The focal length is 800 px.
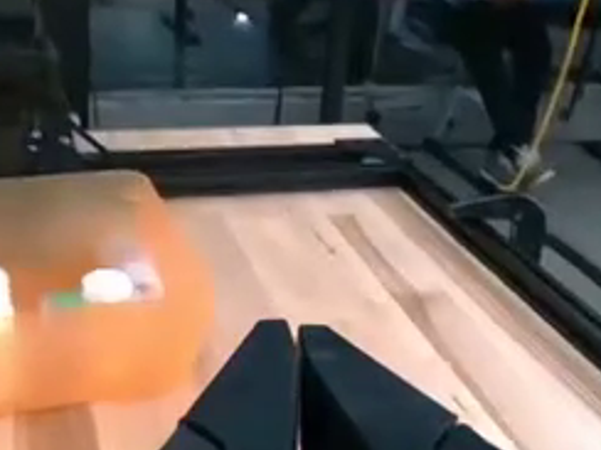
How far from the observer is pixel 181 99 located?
343.0 cm

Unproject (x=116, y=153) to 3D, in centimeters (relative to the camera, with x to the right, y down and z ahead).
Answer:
(-17.1, -6.6, 72.8)

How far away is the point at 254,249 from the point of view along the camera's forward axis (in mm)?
632

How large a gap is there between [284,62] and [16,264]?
297.5cm

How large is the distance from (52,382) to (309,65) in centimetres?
316.4

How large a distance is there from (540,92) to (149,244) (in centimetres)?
278.6

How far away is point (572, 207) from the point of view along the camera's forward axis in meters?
2.859

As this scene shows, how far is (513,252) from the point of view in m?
0.640

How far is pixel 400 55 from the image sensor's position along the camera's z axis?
357.7cm

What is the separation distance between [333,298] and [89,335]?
0.684 feet

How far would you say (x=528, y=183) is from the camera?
9.395 ft

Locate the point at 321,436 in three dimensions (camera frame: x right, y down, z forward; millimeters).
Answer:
(2, 22, 86)

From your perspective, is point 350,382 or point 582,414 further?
point 582,414

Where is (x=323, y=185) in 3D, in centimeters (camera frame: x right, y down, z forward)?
(2.0, -3.7, 75.0)

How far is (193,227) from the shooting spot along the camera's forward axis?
658 millimetres

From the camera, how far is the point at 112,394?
0.448 metres

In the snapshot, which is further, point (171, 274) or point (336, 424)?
point (171, 274)

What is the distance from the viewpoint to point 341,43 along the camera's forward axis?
2836mm

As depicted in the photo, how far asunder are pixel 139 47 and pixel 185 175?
2814 mm

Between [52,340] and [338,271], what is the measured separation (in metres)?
0.257

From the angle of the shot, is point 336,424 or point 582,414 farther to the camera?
point 582,414
